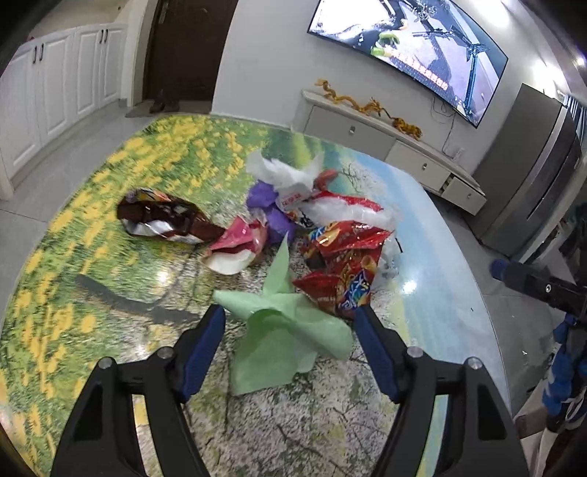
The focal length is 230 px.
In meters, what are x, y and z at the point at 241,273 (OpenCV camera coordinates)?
(-0.039, 0.021, 0.176)

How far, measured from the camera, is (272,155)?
31.8 centimetres

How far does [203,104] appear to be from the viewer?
65.47 inches

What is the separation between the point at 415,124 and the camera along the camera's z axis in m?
1.367

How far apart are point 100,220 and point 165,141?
0.178 metres

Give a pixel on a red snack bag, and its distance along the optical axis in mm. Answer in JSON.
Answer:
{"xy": [341, 268], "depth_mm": 141}

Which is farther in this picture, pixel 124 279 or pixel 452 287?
pixel 452 287

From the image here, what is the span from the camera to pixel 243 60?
107.5cm

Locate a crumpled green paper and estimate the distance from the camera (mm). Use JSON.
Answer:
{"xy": [283, 338], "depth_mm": 135}

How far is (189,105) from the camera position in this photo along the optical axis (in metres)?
1.593

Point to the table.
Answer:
(92,264)

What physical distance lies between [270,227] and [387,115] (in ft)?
5.250

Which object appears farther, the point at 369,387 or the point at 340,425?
the point at 369,387

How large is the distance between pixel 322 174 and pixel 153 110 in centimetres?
198.3

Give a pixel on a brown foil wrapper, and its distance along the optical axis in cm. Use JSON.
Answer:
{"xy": [165, 220], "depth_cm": 16.2}

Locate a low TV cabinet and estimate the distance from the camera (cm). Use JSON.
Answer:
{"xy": [385, 139], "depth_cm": 123.9}

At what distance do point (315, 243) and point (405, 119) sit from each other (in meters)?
1.768

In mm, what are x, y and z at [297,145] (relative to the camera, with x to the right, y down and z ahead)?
(13, -178, 368)

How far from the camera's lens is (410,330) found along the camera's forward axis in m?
0.182

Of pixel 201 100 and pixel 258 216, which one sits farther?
pixel 201 100

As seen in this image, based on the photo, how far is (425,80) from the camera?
1032 millimetres

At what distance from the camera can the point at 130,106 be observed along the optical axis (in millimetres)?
1468

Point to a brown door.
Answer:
(187, 51)
